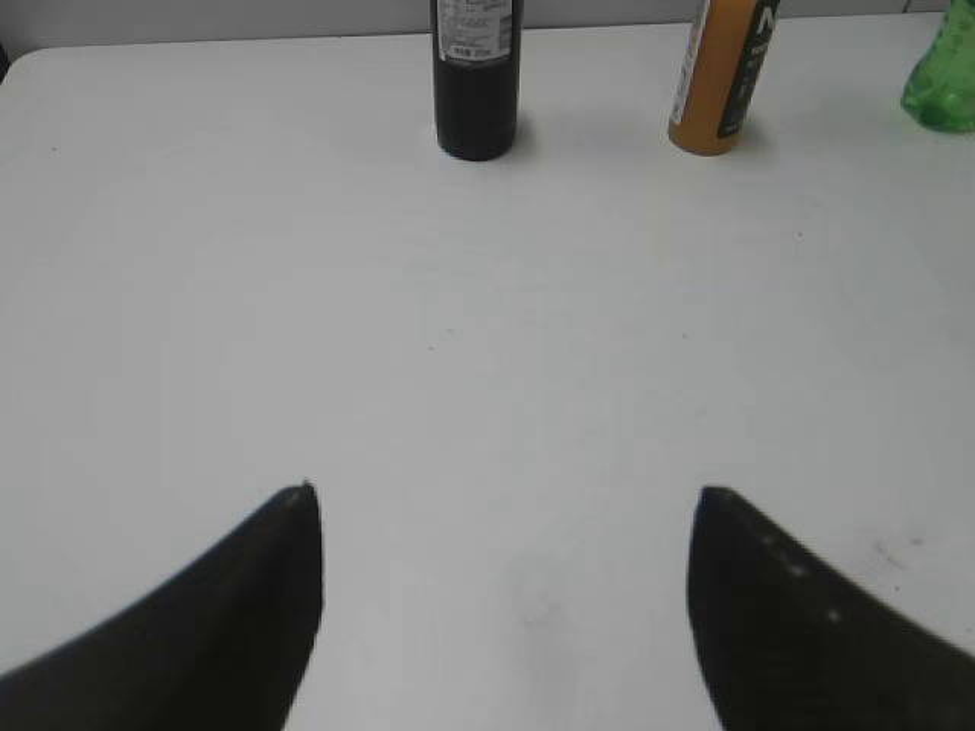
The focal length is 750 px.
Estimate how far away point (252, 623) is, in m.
0.090
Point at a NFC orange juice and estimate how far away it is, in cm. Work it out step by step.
Position in the image: (727, 73)
Edges: (685, 61), (756, 83)
Size in pixels = √((756 - 685)² + (83 - 61)²) = 74 px
Actual size ≈ 5.2 cm
Distance from the camera = focal length × actual size / size in pixels = 750 × 5.2 / 74 = 52.7 cm
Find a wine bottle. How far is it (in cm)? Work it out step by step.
Position in the image: (480, 78)
Edges: (433, 80), (518, 80)
Size in pixels = 518 - 433 = 85 px
Actual size ≈ 6.0 cm
Distance from the camera = focal length × actual size / size in pixels = 750 × 6.0 / 85 = 52.9 cm
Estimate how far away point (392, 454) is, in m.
0.398
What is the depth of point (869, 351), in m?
0.455
